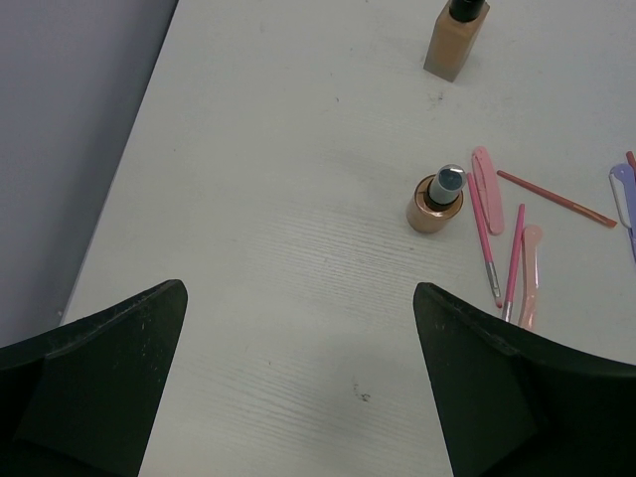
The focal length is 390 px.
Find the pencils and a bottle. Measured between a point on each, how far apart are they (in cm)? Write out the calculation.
Pencils: pixel (512, 263), depth ≈ 32.1 cm
Bottle: pixel (437, 199), depth ≈ 26.8 cm
Offset in the image plane ≈ 9.3 cm
Depth offset = 32.1 − 26.8 = 5.3 cm
Total distance = √(offset in the image plane² + depth offset²) = √(9.3² + 5.3²) = 10.7 cm
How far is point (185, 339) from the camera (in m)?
0.341
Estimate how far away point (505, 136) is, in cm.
34.3
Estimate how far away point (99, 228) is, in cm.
37.0
